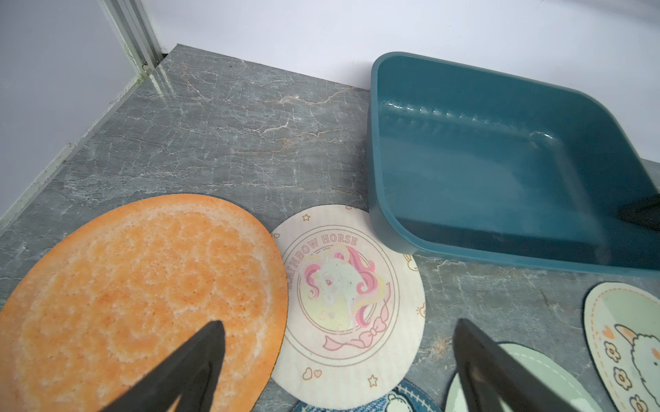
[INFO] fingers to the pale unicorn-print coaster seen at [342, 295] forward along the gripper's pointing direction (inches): 4
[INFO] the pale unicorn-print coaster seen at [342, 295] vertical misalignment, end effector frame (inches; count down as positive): 4
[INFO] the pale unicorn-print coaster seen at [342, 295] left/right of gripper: right
